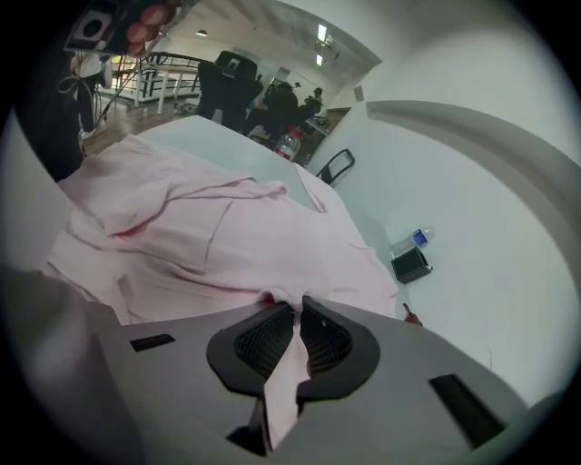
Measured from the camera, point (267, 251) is 208 millimeters away.
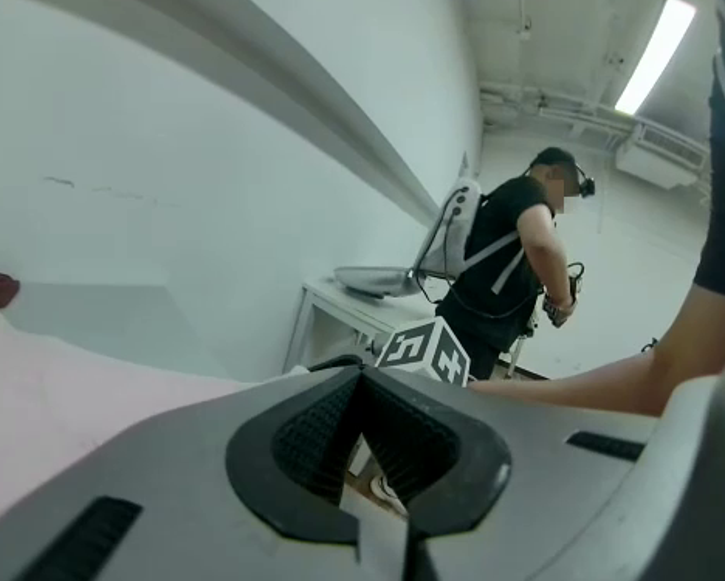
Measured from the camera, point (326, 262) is 1081 millimeters away.
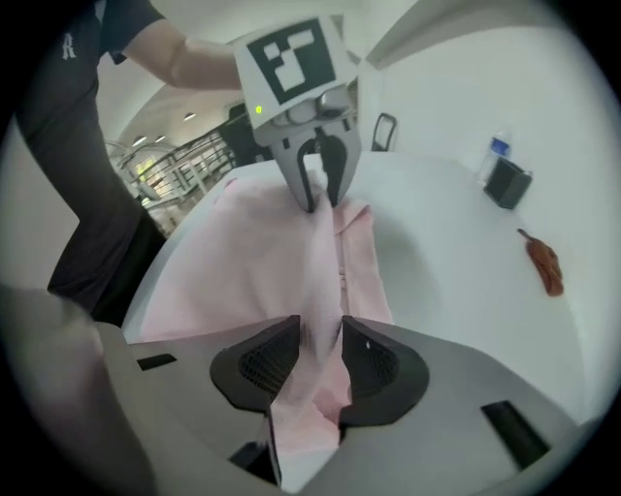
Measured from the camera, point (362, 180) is 343 millimeters away.
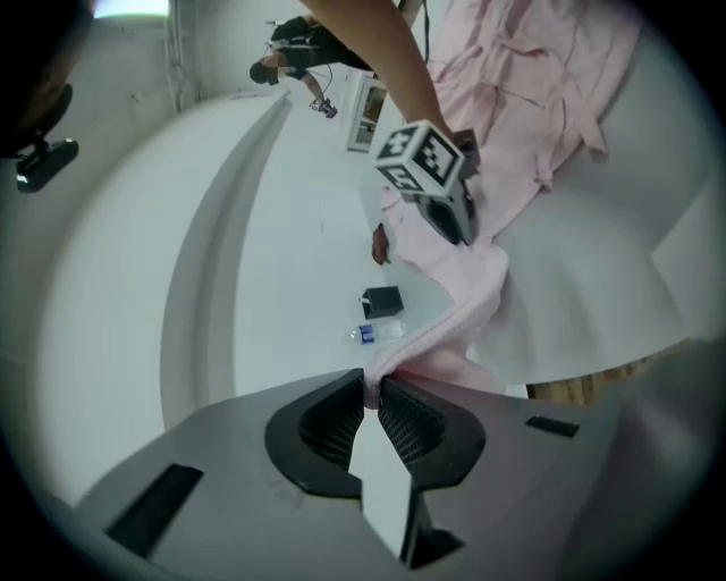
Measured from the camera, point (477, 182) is 251 millimeters away.
